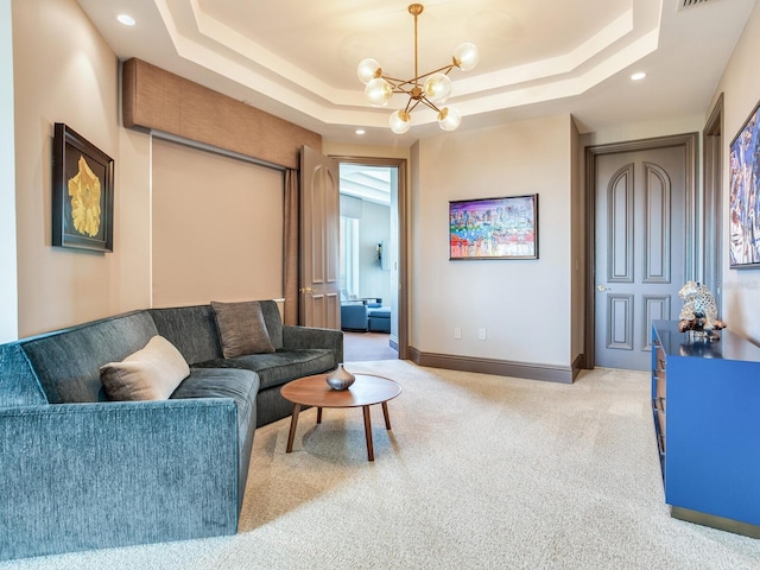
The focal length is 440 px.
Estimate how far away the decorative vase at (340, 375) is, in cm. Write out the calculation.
Opposite edges: (330, 388), (348, 371)
Actual span ≈ 15.2 cm
Span in the image = sqrt((348 - 330)^2 + (388 - 371)^2) = 25 px
Distance = focal length * actual span / span in the image = 440 * 15.2 / 25 = 267.5 cm
